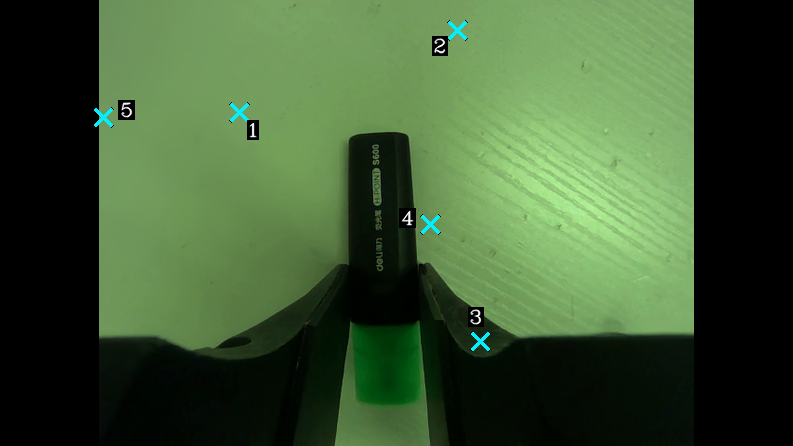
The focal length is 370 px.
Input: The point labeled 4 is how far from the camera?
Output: Approximately 6.0 inches.
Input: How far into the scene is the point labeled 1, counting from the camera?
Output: Approximately 6.0 inches.
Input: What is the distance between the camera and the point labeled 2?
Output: Approximately 5.9 inches.
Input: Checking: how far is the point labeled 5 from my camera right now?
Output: Approximately 6.1 inches.
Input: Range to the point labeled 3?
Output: Approximately 2.9 inches.
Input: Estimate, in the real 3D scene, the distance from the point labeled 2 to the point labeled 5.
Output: Approximately 6.1 inches.
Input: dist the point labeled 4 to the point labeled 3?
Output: Approximately 3.2 inches.
